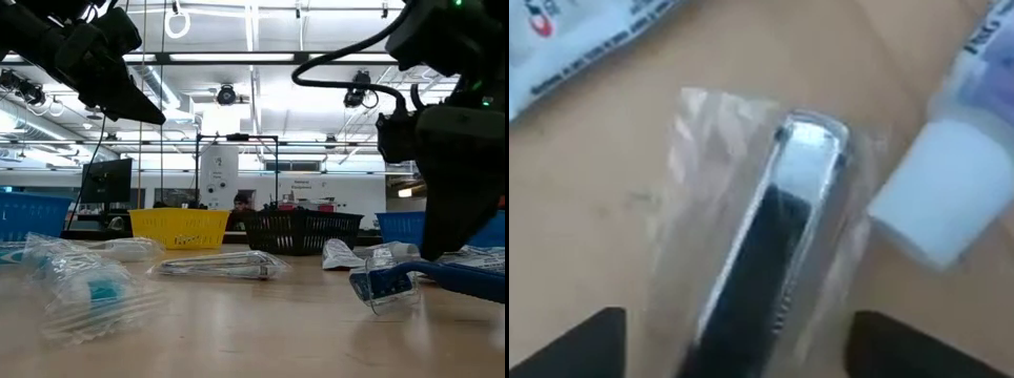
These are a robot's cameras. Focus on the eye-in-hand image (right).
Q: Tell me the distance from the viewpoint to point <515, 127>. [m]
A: Maybe 0.116 meters.
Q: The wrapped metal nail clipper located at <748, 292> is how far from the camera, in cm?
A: Roughly 10.4 centimeters.
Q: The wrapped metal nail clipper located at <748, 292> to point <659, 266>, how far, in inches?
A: Estimated: 0.7 inches.
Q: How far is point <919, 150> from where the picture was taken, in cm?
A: Approximately 9.8 centimeters.
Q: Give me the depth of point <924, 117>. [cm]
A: About 10.9 centimeters from the camera.
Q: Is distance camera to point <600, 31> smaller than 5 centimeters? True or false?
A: false
